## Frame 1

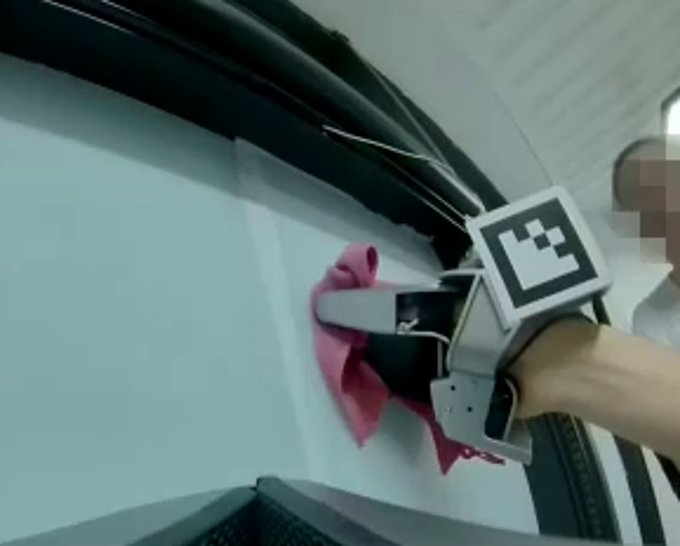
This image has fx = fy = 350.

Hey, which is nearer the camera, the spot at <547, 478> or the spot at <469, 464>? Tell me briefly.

The spot at <469, 464> is nearer.

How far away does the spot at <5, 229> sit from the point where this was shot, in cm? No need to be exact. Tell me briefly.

It's roughly 14 cm from the lens.

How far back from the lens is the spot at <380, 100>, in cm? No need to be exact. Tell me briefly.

93 cm from the camera.

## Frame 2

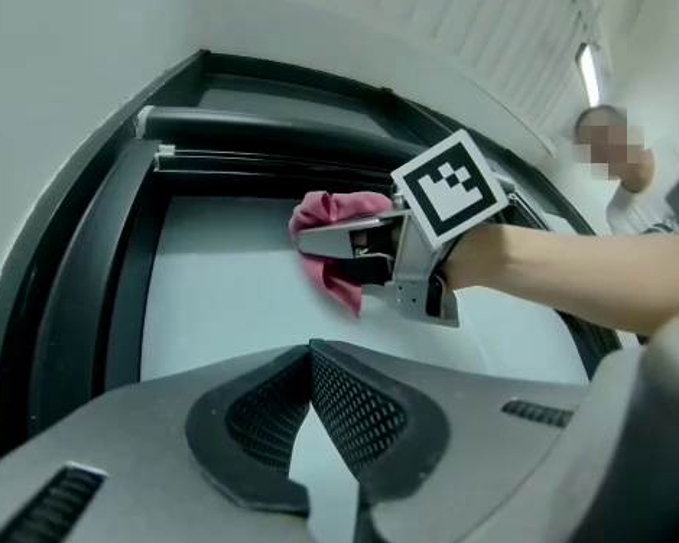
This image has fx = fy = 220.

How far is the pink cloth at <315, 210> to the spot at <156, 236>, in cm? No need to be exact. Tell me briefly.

My estimate is 19 cm.

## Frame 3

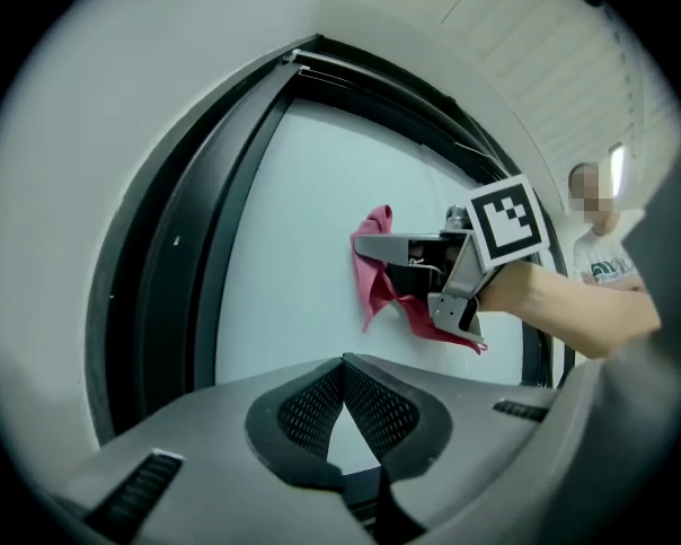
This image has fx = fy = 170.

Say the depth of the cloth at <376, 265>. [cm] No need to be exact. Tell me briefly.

Its depth is about 20 cm.

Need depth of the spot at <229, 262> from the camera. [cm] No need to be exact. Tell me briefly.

About 18 cm.

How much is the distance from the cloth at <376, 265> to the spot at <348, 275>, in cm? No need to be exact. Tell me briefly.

Roughly 4 cm in a straight line.

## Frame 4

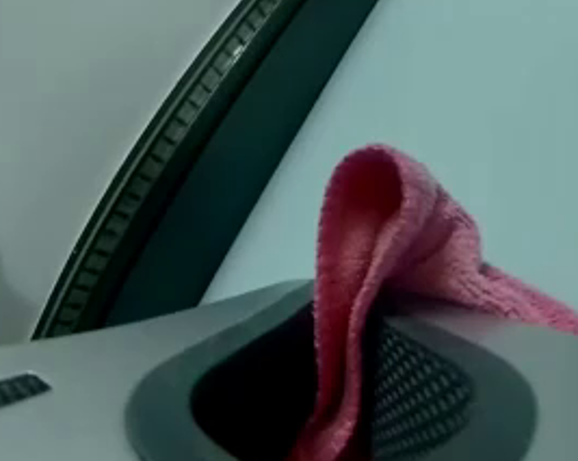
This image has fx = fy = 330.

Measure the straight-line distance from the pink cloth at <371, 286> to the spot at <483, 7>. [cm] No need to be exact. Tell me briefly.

Around 17 cm.

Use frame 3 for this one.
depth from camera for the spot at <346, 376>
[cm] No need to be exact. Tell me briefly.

10 cm from the camera.

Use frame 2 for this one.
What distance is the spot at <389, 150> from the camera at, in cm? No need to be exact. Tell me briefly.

The spot at <389, 150> sits about 30 cm away.

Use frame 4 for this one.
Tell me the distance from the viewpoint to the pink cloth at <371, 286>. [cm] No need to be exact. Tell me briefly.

I'd estimate 9 cm.

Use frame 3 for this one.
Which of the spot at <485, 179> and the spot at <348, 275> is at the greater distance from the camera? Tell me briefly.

The spot at <485, 179> is the more distant one.

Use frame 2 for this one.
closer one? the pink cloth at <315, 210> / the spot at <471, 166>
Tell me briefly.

I'd say the spot at <471, 166>.

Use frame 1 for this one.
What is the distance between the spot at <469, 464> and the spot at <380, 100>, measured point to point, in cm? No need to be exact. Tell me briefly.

That's roughly 88 cm.

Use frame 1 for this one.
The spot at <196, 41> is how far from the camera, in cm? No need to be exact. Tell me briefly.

26 cm, roughly.

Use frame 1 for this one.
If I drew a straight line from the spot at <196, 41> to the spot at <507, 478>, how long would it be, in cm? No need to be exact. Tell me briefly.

59 cm or so.

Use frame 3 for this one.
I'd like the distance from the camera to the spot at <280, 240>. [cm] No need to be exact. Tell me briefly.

Roughly 21 cm from the viewpoint.

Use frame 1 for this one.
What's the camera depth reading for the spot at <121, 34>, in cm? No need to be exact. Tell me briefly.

Maybe 23 cm.

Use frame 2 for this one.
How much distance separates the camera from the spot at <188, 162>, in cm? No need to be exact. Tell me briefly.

I'd say 18 cm.

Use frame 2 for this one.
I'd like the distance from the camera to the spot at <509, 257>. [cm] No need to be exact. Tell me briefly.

16 cm.

